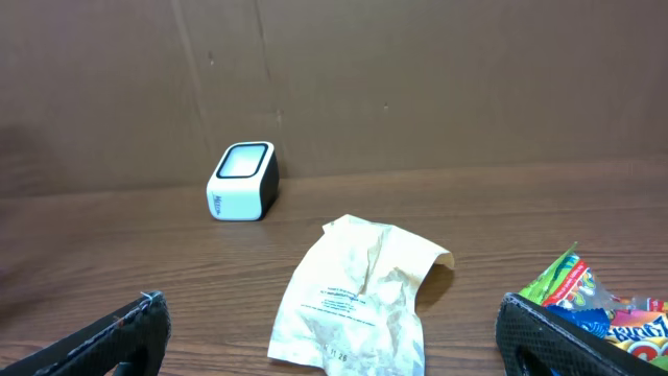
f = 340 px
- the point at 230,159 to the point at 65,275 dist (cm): 27.5
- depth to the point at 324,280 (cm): 30.2
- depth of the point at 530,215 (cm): 43.8
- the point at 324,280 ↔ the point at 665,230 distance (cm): 39.3
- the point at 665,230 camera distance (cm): 37.9
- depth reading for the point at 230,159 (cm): 55.5
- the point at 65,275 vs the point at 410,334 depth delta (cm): 18.0
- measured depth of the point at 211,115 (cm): 62.6
